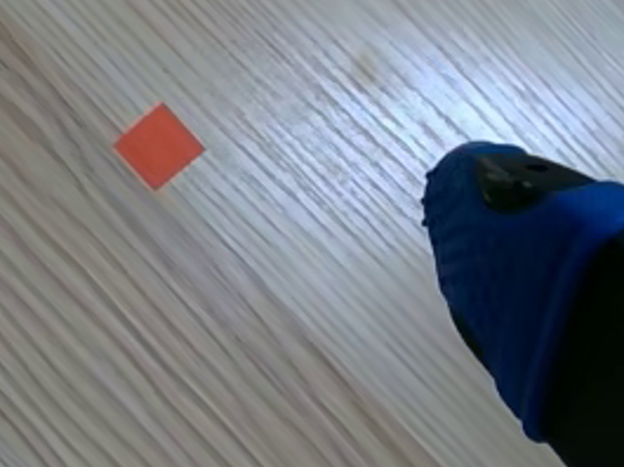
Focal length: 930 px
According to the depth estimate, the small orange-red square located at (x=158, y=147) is 273 millimeters from the camera.
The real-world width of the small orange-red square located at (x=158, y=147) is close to 19 millimeters.
